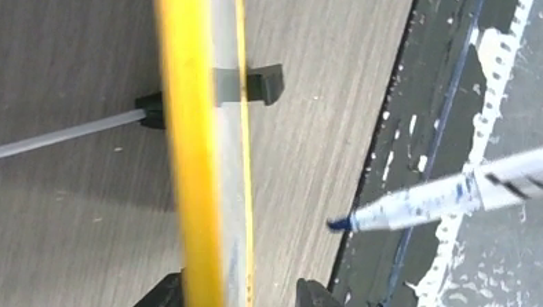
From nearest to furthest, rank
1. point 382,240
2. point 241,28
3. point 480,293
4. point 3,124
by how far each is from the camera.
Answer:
point 3,124, point 241,28, point 382,240, point 480,293

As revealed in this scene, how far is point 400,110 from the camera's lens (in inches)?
15.81

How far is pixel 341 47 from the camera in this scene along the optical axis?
354 mm

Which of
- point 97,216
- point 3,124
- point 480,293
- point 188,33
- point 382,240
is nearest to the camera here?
point 188,33

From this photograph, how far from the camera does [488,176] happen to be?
0.408ft

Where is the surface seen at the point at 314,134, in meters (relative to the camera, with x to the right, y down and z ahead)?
(0.025, -0.011, 0.356)

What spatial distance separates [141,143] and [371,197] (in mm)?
180

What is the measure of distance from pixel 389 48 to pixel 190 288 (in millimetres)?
324

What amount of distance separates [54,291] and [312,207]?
0.537 feet

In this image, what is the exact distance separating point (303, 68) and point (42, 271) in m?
0.176

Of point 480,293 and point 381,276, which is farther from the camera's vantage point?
point 480,293

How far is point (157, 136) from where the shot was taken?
289mm

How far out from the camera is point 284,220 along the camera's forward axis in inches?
14.04

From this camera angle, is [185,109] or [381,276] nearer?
[185,109]

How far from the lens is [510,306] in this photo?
573mm

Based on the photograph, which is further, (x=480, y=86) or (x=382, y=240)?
(x=480, y=86)

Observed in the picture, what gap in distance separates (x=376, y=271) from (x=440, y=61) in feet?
0.501

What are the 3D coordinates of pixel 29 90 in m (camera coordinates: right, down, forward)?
(-0.100, -0.026, 0.246)

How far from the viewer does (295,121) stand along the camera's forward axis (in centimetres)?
34.4

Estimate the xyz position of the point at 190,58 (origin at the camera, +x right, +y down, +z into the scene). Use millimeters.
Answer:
(-10, -11, 72)

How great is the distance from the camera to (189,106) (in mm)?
74

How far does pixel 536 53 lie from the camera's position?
48.8 centimetres

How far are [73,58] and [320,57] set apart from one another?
144 millimetres
